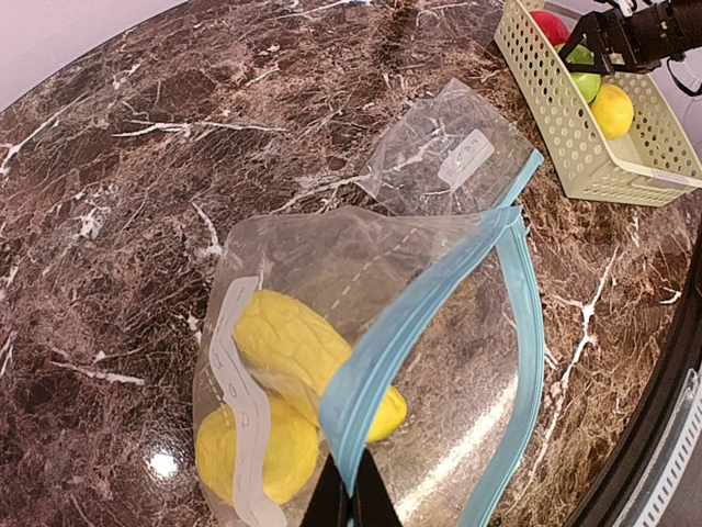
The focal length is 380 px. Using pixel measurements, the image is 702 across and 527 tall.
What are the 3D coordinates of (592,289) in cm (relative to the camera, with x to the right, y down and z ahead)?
(24.3, 2.3, 30.8)

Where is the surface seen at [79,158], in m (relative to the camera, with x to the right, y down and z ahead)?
(-0.248, -0.101, 0.287)

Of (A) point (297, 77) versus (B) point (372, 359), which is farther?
(A) point (297, 77)

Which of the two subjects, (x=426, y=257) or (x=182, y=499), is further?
(x=426, y=257)

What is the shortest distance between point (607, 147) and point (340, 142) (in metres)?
0.244

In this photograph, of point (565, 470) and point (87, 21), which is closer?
point (565, 470)

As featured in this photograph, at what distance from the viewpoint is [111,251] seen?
0.262m

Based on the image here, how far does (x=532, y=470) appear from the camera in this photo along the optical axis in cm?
24.3

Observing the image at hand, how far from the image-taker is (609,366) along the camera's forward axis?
0.282 meters

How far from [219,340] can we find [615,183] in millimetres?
385

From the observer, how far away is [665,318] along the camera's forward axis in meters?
0.310

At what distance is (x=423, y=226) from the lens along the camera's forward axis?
0.988ft

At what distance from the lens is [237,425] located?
0.627 ft

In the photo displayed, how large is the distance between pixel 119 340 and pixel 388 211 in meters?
0.234

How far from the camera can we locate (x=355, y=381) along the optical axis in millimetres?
79

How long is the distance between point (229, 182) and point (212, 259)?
0.068m

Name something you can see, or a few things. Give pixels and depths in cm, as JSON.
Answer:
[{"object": "basket", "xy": [570, 143], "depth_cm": 31.9}, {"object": "zip-top bag", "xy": [362, 286], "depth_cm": 27.7}]

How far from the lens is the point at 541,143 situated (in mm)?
365
